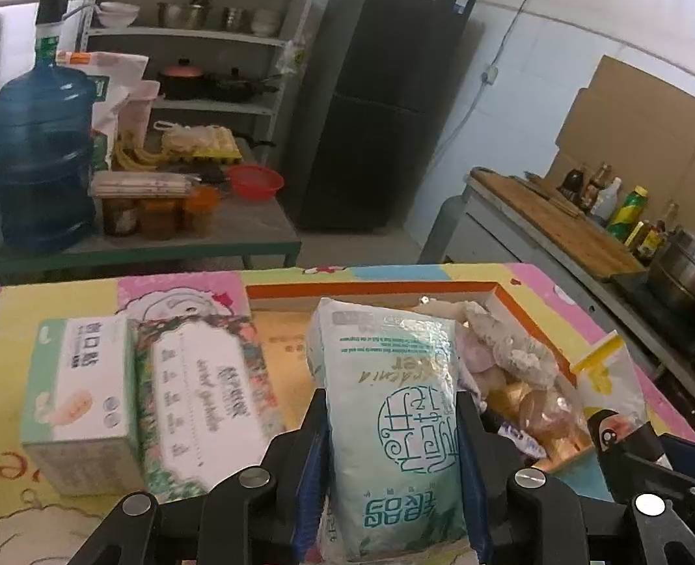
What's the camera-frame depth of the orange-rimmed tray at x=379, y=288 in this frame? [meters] It's about 0.40 m away.
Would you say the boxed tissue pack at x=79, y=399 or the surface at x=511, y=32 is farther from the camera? That would be the surface at x=511, y=32.
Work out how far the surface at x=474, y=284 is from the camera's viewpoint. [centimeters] 45 cm from the camera.
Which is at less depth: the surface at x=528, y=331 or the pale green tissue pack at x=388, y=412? The closer one is the pale green tissue pack at x=388, y=412.
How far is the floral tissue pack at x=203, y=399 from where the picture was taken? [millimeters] Approximately 205 mm.
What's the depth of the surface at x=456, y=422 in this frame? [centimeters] Around 10 cm.
